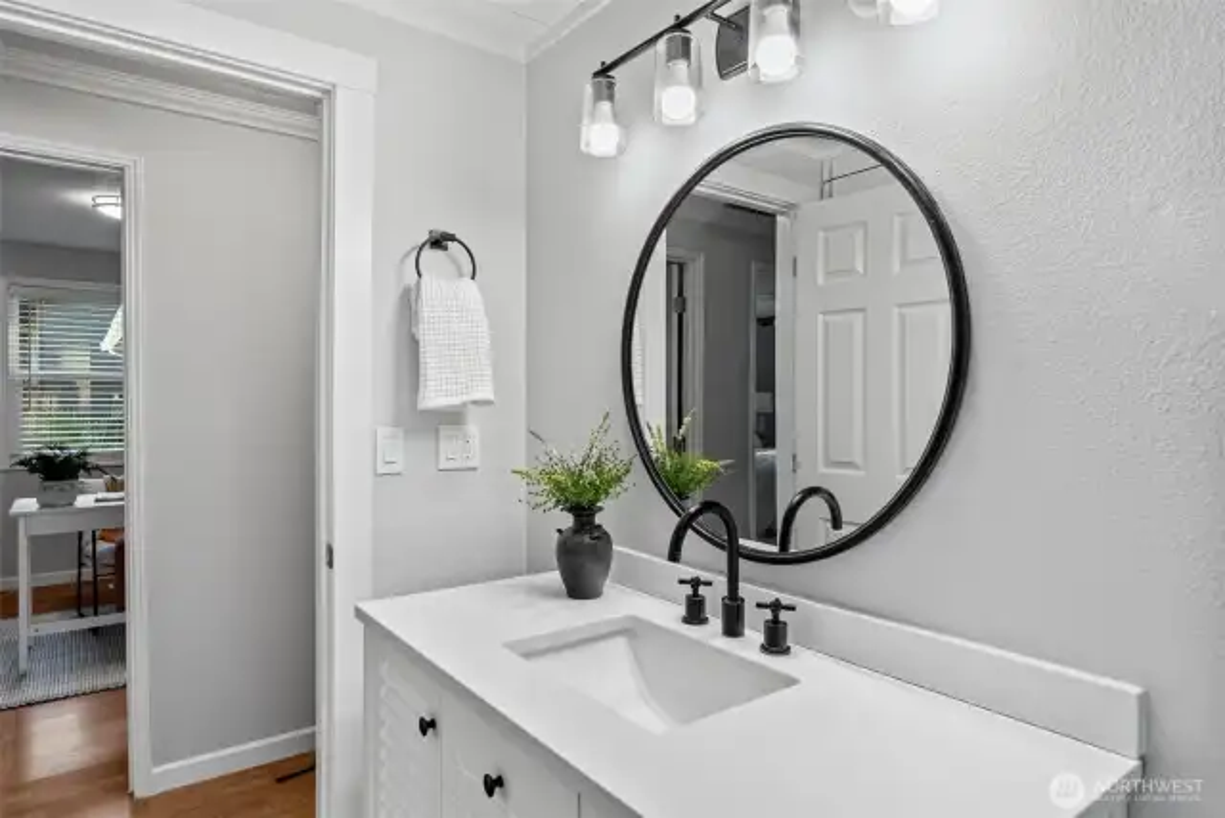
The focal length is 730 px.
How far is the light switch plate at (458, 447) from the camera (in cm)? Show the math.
Edge pixels: (458, 424), (458, 470)
True size ≈ 12.1 cm
Apparent size = 470 - 424 = 46 px
Distance = focal length * true size / apparent size = 730 * 12.1 / 46 = 192.0 cm
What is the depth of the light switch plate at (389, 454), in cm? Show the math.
Edge pixels: (389, 426), (389, 475)
True size ≈ 12.3 cm
Apparent size = 475 - 426 = 49 px
Distance = focal length * true size / apparent size = 730 * 12.3 / 49 = 183.2 cm
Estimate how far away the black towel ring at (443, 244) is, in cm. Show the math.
Edge pixels: (413, 260), (476, 260)
True size ≈ 16.2 cm
Apparent size = 476 - 413 = 63 px
Distance = focal length * true size / apparent size = 730 * 16.2 / 63 = 187.7 cm
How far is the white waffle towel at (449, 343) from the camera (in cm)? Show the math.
Edge pixels: (449, 279), (455, 408)
True size ≈ 32.0 cm
Apparent size = sqrt((455 - 449)^2 + (408 - 279)^2) = 129 px
Distance = focal length * true size / apparent size = 730 * 32.0 / 129 = 181.1 cm
